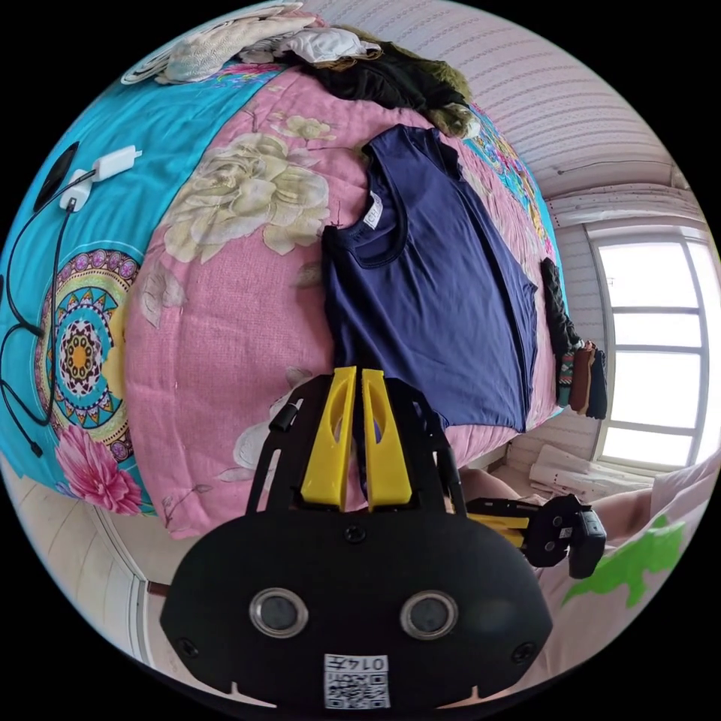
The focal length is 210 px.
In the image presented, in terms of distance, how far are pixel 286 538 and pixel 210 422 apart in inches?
5.60

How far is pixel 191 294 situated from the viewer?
12.3 centimetres

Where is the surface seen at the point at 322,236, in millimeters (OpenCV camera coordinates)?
(-40, -125, 177)

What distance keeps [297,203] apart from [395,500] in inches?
9.87

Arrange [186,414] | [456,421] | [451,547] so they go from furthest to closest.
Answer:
[456,421]
[186,414]
[451,547]

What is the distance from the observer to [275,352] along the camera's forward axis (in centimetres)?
16.1

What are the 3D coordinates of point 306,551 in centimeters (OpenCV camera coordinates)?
(-1.5, 4.7, 4.0)

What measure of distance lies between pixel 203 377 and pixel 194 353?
0.76 inches

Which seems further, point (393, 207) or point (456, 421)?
point (456, 421)

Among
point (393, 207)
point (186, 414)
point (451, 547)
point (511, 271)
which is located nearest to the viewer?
point (451, 547)

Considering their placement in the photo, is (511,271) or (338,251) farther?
(511,271)

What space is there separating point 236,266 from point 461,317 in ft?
0.96

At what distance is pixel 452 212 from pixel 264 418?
1.389 feet

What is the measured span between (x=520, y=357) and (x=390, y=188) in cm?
49.7

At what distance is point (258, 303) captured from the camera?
5.95 inches

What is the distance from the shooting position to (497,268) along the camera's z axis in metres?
0.38

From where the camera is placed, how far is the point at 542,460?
146.5 cm

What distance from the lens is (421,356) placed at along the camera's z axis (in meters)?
0.25

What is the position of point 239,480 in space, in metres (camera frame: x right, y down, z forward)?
(-0.113, 0.102, 0.156)

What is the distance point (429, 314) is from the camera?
0.25m

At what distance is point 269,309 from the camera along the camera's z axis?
0.16 metres

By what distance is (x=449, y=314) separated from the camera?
276 mm

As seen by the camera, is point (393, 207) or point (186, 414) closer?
point (186, 414)
